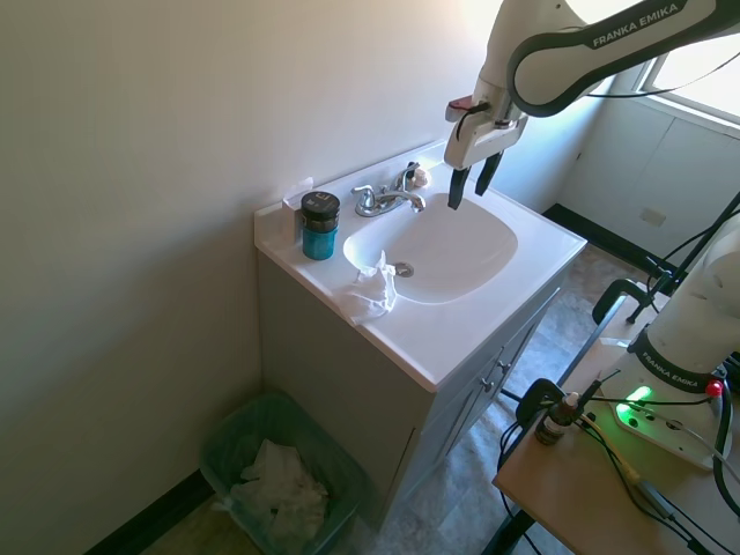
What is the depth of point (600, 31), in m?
0.524
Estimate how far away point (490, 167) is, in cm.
84.9
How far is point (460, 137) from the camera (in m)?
0.710
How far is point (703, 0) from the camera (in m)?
0.471
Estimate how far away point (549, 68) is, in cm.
56.0
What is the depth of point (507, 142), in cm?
81.0
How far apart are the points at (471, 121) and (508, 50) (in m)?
0.108
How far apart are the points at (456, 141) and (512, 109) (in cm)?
9.9
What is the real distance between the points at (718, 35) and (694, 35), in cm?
3.2
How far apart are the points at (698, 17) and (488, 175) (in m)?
0.407
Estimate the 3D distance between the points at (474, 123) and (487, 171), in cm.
16.9
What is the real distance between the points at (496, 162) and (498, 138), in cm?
7.1
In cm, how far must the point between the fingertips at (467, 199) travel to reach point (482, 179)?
4.9
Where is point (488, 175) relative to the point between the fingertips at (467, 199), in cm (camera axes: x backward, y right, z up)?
0.6, 3.8, 4.4
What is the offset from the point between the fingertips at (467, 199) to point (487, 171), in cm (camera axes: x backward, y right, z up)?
0.8, 3.5, 5.1
